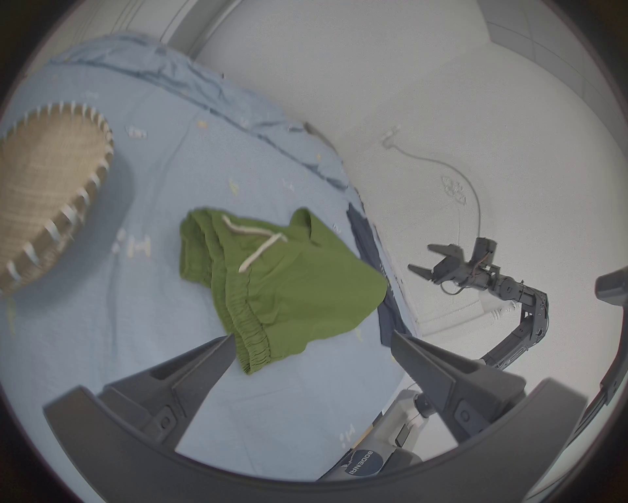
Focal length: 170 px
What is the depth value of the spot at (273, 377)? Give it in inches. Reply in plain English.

The distance from the camera to the spot at (273, 377) is 7.9 in.

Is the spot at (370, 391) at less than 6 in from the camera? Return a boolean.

false

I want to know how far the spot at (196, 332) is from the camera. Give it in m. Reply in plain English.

In camera coordinates, the spot at (196, 332) has a depth of 0.164 m.

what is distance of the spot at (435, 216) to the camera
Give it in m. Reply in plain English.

From the lens, the spot at (435, 216) is about 0.833 m away.

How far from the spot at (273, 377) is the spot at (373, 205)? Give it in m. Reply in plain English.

Between the spot at (373, 205) and the spot at (273, 377), the distance is 1.158 m.

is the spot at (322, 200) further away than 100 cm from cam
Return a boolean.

false

